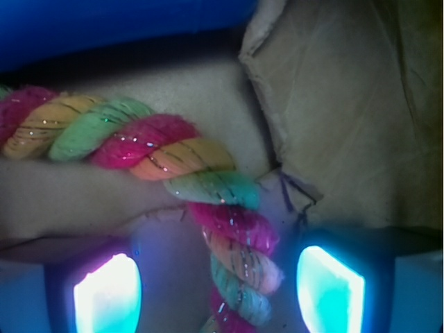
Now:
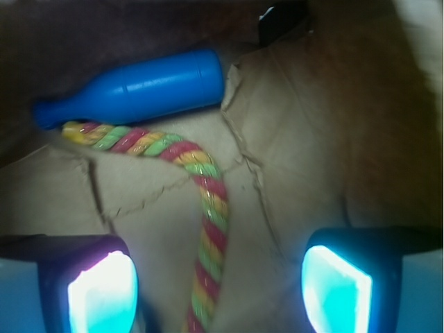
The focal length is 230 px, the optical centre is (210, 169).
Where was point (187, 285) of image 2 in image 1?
out of view
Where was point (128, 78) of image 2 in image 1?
out of view
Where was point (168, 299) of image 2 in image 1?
out of view
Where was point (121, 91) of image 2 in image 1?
out of view
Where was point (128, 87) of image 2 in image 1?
out of view
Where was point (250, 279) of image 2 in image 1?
out of view
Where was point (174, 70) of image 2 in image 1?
out of view
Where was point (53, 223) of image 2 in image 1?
out of view
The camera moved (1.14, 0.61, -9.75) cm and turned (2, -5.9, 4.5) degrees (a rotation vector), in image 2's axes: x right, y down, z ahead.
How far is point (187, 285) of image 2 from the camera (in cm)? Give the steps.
Same point in image 1: out of view, so can't triangulate
Depth by eye ≈ 14.9 cm
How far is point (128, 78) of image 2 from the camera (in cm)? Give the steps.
Same point in image 1: out of view, so can't triangulate
Depth by eye ≈ 13.0 cm
